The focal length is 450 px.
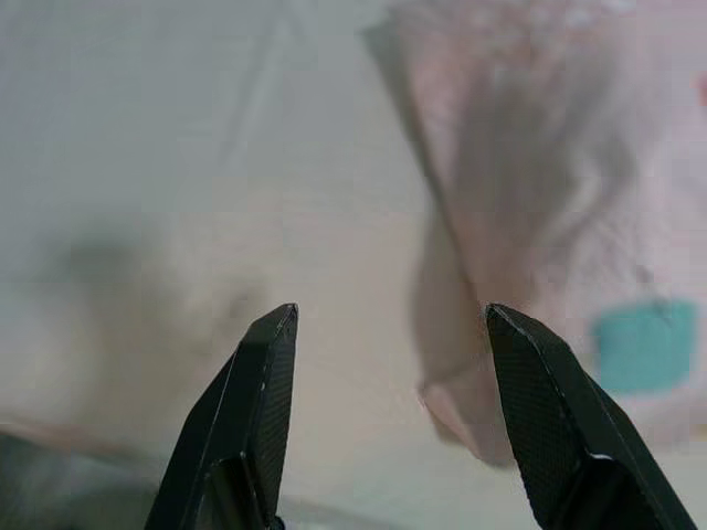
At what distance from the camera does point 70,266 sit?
34.3 centimetres

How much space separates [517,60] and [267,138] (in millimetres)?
210

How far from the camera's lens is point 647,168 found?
0.234m

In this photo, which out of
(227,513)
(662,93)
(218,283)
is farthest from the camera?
(218,283)

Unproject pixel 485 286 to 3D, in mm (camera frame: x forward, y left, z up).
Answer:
(314, -89, -20)

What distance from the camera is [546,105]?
11.38 inches

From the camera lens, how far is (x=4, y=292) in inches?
13.21

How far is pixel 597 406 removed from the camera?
0.244 feet

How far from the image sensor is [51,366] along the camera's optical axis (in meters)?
0.321

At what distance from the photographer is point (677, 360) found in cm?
23.3

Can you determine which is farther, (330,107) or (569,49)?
(330,107)

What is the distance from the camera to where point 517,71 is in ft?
1.035

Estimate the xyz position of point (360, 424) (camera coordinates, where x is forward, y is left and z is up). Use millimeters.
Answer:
(316, -2, -117)

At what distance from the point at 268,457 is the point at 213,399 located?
14mm

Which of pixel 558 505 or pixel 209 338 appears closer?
pixel 558 505

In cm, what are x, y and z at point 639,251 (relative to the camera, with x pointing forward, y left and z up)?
(23.2, -14.5, 0.3)

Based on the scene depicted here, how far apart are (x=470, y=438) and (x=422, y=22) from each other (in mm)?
338

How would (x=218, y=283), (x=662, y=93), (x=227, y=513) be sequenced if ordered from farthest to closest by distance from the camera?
(x=218, y=283), (x=662, y=93), (x=227, y=513)

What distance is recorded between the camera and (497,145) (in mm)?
323

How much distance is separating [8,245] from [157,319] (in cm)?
13.6

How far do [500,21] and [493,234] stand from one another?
0.527 feet

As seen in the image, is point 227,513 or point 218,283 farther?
point 218,283

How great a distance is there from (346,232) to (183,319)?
0.463ft
